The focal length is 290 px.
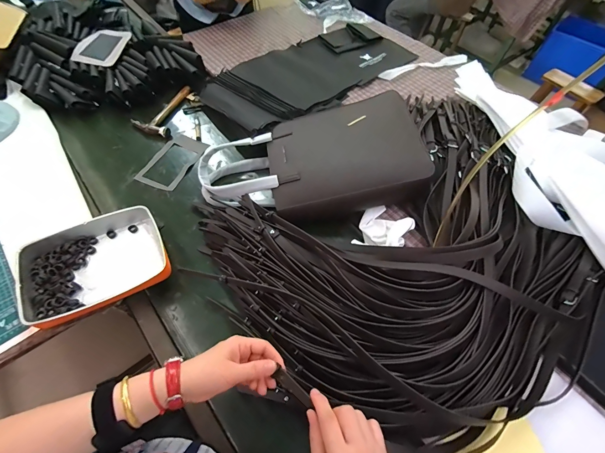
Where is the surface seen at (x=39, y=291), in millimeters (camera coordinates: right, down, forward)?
(-522, 129, 582)

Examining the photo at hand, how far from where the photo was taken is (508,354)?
1.680 feet

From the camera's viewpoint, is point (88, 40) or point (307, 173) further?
point (88, 40)

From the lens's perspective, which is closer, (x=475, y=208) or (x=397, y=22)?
(x=475, y=208)

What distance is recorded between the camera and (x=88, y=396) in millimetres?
333

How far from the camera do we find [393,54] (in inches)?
44.03

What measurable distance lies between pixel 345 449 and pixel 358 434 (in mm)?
21

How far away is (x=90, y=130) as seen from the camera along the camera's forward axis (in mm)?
870

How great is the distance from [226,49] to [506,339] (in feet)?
3.987

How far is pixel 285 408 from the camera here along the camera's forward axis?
1.761ft

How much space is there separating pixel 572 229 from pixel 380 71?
29.86 inches

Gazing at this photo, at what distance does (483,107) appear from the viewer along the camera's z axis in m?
0.908

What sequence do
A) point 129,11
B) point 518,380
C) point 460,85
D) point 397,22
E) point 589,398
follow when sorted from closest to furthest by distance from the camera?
point 518,380, point 589,398, point 460,85, point 129,11, point 397,22

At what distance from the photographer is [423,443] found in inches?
18.45

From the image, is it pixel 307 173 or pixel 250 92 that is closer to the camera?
pixel 307 173

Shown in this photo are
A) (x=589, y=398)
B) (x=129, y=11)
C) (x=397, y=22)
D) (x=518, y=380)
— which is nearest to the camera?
(x=518, y=380)

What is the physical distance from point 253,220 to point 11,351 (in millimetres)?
509

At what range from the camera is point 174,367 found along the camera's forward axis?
36.1 centimetres

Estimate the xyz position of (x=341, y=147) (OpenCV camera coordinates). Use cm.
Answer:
(9.6, -19.5, 72.4)

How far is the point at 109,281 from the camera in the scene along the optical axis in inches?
24.36

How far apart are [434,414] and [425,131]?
676 mm

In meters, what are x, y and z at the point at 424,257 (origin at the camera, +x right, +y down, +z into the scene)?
(0.248, 0.063, 0.597)

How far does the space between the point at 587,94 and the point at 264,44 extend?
170.8cm
